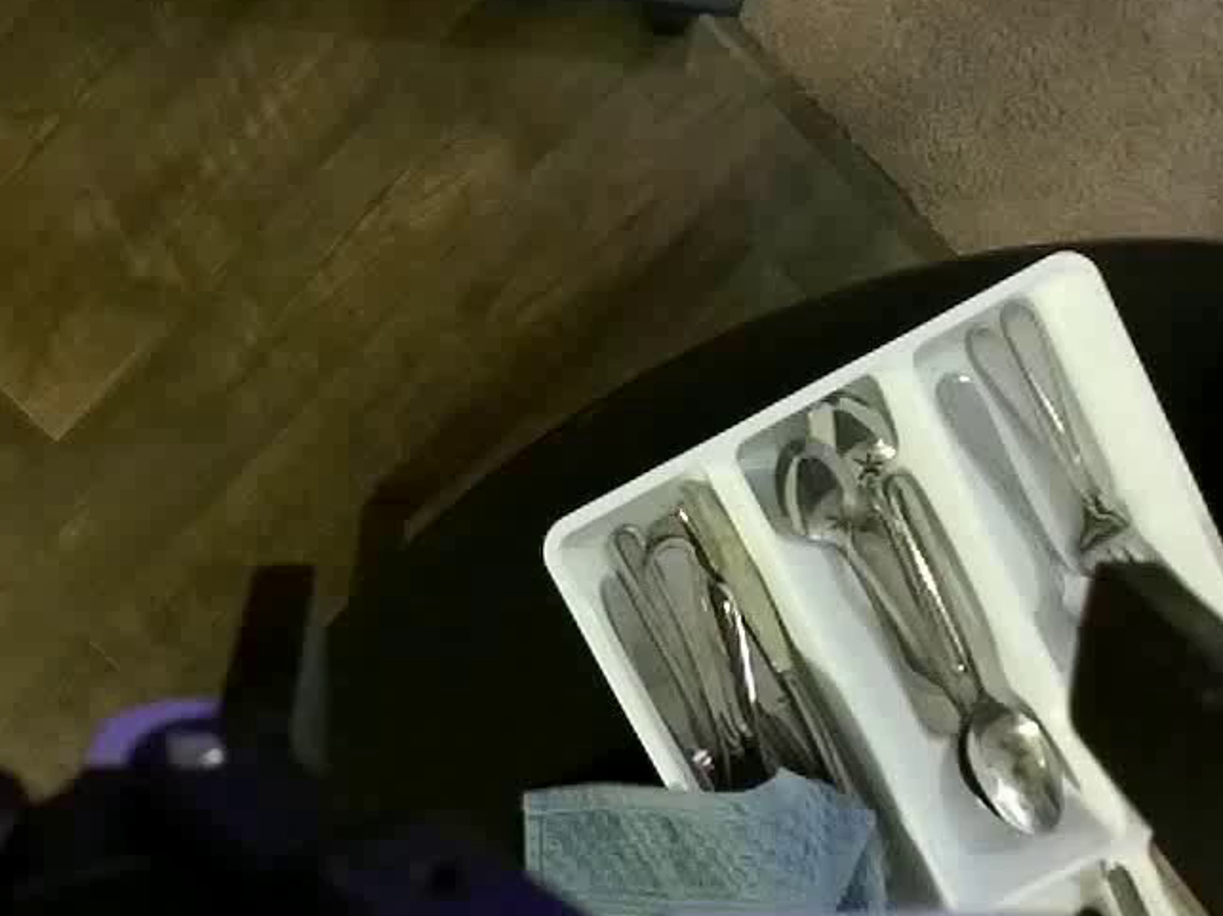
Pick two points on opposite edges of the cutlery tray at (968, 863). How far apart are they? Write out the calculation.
Real size ≈ 26.4 cm
Opposite edges: (805, 388), (1076, 906)
Size in pixels = sqrt((1076 - 805)^2 + (906 - 388)^2) = 585 px
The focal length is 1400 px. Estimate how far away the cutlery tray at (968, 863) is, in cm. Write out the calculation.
Depth = focal length * real size / size in pixels = 1400 * 26.4 / 585 = 63.2 cm
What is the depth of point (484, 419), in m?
1.379
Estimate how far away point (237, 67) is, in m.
1.325
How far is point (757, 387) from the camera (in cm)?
65.0
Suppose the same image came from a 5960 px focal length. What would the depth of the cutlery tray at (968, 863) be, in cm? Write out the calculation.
Depth = focal length * real size / size in pixels = 5960 * 26.4 / 585 = 269.0 cm
